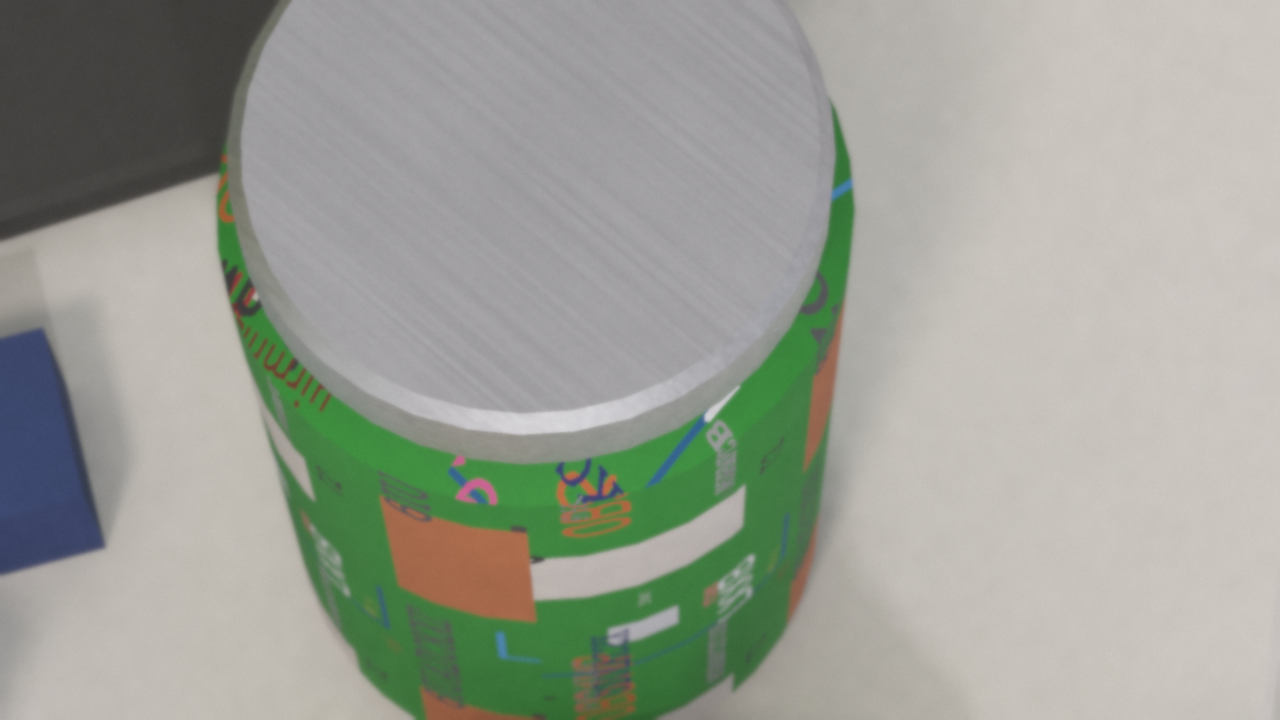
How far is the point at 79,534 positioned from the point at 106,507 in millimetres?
13

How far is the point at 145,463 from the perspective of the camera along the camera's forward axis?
62.2cm

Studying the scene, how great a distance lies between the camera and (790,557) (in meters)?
0.567

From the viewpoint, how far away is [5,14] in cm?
63.8

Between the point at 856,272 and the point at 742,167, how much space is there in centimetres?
15.8

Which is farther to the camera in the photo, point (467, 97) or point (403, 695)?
point (403, 695)

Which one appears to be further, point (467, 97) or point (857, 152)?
point (857, 152)

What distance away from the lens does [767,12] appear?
485 mm

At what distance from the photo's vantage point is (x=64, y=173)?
627mm

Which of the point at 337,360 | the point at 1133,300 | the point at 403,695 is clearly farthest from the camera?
the point at 1133,300

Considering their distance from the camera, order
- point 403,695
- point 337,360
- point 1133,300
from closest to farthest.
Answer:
point 337,360 < point 403,695 < point 1133,300

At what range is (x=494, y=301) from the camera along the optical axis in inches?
18.54

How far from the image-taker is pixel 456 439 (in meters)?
0.472

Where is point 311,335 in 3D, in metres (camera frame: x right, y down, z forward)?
(-0.041, -0.003, 0.470)

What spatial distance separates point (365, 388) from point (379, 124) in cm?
3.5

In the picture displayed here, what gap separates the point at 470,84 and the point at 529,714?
0.421 feet

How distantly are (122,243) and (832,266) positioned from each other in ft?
0.598

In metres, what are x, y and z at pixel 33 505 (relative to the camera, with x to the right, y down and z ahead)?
(-0.094, 0.023, 0.592)

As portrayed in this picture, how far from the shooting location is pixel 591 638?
0.538 meters

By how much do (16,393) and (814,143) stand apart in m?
0.173

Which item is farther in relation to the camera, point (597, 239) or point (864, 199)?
point (864, 199)

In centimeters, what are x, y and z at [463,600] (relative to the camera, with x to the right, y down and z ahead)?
(-2.4, 3.3, 52.5)

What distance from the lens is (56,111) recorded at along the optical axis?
63.1cm
